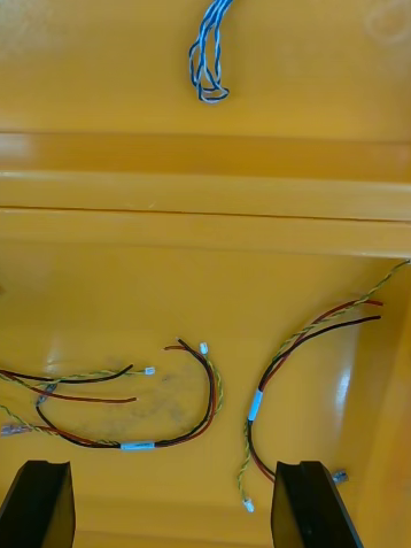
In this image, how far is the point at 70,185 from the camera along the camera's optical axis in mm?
172

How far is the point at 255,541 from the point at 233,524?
0.084 feet

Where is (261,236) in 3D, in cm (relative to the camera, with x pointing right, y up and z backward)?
(2.2, 1.5, -17.9)

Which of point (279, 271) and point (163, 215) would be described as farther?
point (279, 271)

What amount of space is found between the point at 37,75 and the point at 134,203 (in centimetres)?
9.5

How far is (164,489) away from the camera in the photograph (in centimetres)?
33.2

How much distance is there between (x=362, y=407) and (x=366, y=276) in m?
0.093

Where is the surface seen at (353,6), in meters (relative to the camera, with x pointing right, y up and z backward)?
(0.066, 0.119, -0.200)

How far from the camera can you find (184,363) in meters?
0.283

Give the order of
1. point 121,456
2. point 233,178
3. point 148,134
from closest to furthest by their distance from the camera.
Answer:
point 233,178, point 148,134, point 121,456

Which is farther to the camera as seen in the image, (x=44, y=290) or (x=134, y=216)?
(x=44, y=290)

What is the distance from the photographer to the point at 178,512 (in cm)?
34.2

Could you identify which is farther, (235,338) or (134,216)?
(235,338)

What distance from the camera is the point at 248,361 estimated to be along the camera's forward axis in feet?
0.928

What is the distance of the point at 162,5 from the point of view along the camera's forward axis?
198mm

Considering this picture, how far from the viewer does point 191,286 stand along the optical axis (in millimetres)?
260

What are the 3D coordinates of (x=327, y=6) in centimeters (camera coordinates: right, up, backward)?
(5.5, 12.0, -20.0)

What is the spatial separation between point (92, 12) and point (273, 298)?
0.174m

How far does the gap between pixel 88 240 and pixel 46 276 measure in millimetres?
90

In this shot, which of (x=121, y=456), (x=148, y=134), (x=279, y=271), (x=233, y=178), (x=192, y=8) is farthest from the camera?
(x=121, y=456)

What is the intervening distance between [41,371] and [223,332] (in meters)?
0.119

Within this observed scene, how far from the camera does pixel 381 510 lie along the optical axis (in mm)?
300

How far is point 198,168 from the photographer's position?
17.8 centimetres
